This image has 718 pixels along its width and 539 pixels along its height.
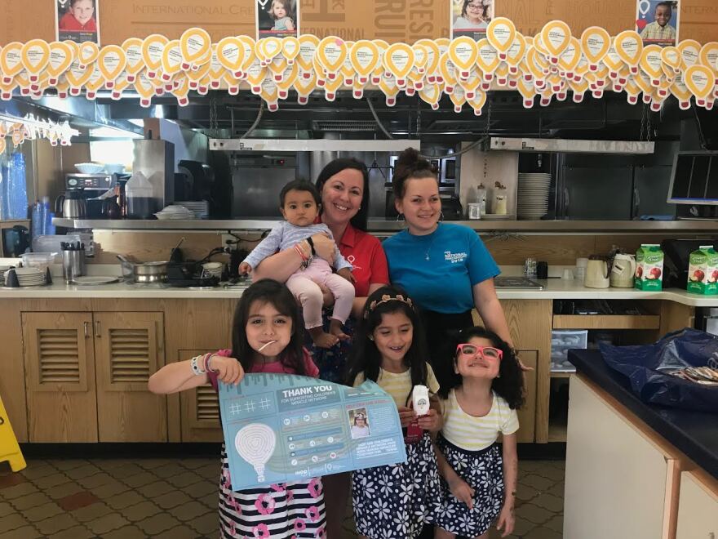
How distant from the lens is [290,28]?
303 centimetres

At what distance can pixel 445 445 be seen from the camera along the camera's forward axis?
1.90 meters

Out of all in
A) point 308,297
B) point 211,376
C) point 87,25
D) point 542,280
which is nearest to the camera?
point 211,376

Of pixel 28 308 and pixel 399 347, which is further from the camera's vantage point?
pixel 28 308

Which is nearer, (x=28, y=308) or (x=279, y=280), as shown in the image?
(x=279, y=280)

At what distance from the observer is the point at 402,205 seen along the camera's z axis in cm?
199

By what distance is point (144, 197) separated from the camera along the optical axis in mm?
3820

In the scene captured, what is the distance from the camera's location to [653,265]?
3.24m

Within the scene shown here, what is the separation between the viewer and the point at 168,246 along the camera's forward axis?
3809mm

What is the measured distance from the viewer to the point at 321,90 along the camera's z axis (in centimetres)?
320

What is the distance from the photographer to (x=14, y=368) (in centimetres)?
316

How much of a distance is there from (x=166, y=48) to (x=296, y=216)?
1.65m

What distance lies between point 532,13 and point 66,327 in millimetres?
3074

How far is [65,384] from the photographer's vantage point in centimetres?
316

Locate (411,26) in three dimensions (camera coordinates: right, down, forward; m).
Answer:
(0.28, -1.31, 3.04)

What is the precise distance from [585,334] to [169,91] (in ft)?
8.84

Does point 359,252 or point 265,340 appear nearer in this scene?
point 265,340

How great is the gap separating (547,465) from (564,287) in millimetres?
1021

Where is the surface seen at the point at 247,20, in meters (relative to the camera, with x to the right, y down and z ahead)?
(-0.60, -1.33, 3.02)

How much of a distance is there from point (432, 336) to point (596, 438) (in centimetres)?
62

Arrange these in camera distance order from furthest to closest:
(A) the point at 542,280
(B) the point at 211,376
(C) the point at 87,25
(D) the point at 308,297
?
(A) the point at 542,280 → (C) the point at 87,25 → (D) the point at 308,297 → (B) the point at 211,376

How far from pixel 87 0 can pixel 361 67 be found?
4.96 feet

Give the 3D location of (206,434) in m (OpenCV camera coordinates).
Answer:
(-0.87, 0.94, 3.20)
